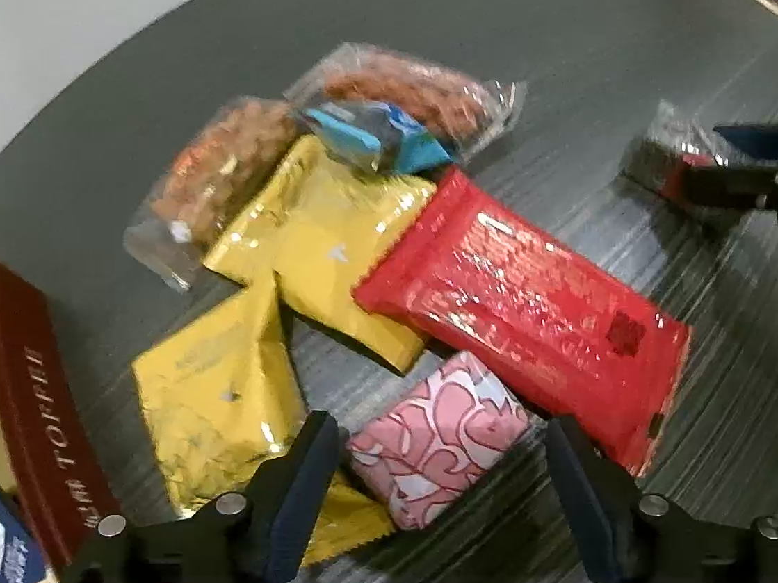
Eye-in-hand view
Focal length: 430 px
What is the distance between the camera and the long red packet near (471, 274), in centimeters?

13.4

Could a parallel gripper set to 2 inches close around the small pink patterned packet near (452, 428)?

Yes.

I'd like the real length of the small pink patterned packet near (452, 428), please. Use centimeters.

4.8

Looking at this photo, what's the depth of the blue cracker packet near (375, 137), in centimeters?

12.8

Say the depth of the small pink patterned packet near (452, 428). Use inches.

4.5

